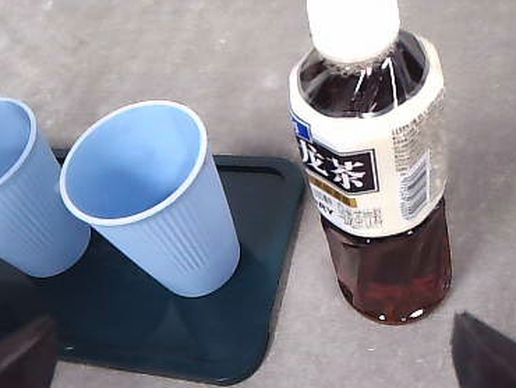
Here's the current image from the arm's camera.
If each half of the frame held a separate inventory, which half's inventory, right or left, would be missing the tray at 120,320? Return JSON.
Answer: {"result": "right"}
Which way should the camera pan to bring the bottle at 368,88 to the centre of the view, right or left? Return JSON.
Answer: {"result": "right"}
